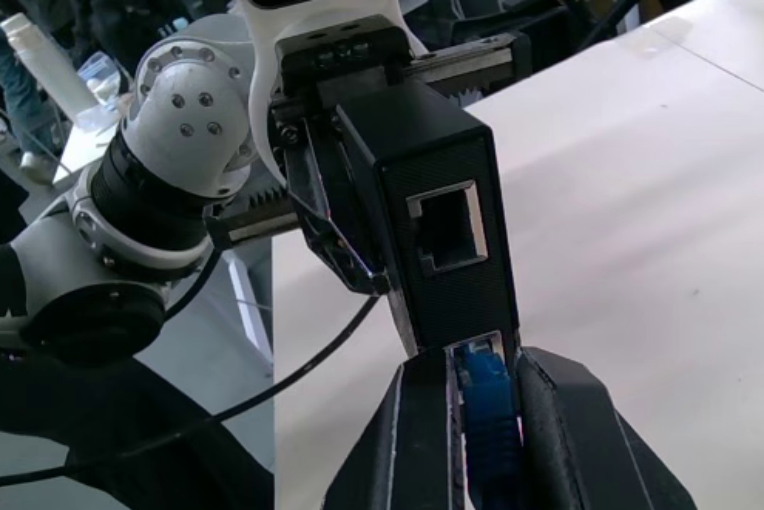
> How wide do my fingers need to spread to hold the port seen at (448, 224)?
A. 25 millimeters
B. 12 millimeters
B. 12 millimeters
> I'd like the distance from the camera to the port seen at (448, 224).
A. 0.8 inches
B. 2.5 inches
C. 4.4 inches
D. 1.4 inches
C. 4.4 inches
